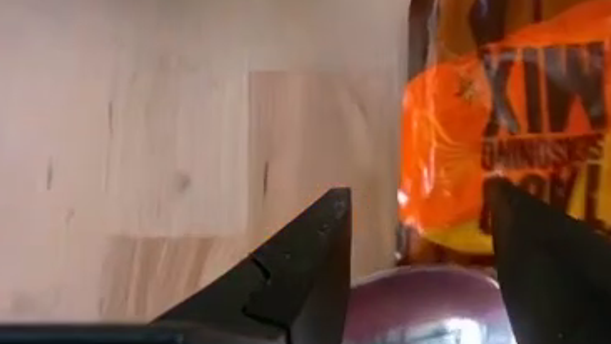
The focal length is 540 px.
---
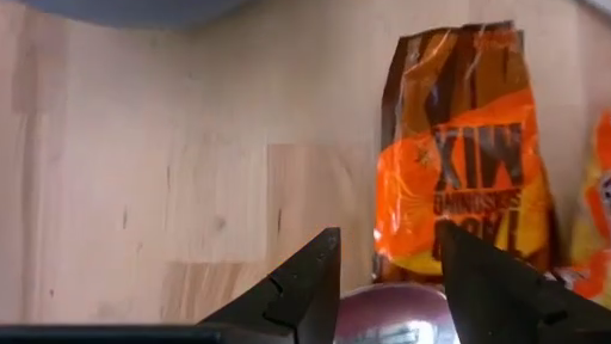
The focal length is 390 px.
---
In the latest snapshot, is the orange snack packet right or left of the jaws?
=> right
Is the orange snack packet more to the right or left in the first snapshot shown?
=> right
